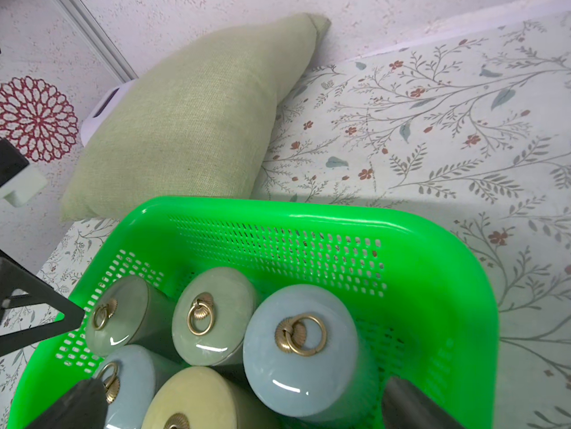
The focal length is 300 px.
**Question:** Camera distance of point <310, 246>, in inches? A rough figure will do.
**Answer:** 11in or so.

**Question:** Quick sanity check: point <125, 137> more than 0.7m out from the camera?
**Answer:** no

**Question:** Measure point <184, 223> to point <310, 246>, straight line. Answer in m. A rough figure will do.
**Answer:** 0.16m

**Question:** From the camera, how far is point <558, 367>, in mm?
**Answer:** Looks like 226mm.

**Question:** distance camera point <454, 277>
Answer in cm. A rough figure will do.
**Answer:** Its depth is about 19cm.

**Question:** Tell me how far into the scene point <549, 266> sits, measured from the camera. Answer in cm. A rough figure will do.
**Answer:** About 26cm from the camera.

